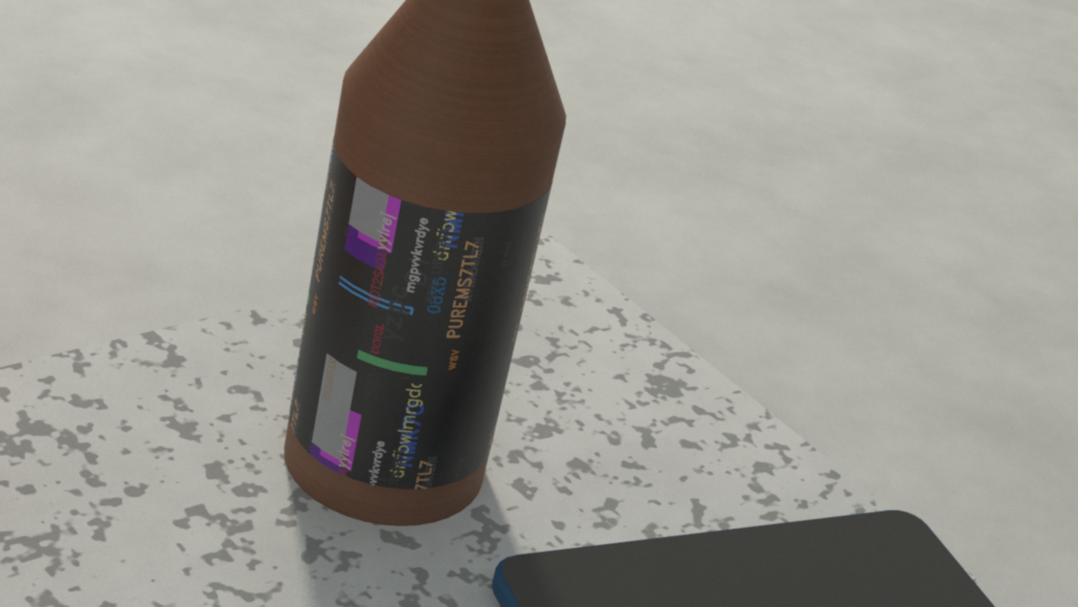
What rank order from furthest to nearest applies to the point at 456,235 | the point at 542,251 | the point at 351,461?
the point at 542,251, the point at 351,461, the point at 456,235

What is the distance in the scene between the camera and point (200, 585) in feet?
1.845

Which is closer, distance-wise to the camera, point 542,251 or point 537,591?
point 537,591

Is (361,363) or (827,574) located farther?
(827,574)

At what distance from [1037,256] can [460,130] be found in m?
0.403

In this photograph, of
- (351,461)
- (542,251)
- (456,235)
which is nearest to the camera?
(456,235)

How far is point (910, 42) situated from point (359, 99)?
1.839ft

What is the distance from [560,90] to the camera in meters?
0.897

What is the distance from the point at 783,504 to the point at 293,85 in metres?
0.319

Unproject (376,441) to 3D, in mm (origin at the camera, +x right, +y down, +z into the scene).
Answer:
(-50, 42, 585)

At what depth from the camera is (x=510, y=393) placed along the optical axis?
677 mm

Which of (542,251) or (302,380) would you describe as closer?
(302,380)

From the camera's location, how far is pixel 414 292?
556 mm

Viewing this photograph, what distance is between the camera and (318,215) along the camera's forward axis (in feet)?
2.483

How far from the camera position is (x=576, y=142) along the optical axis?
2.805ft

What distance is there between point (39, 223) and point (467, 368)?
0.218 metres

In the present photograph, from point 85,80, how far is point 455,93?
0.331 m

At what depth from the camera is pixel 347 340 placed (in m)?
0.572

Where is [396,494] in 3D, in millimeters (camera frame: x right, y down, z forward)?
(-44, 59, 596)

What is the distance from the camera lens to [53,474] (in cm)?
59.1

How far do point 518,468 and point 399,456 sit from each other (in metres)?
0.065

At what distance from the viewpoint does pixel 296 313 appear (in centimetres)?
69.3

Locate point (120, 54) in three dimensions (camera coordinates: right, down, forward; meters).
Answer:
(-0.184, -0.109, 0.839)
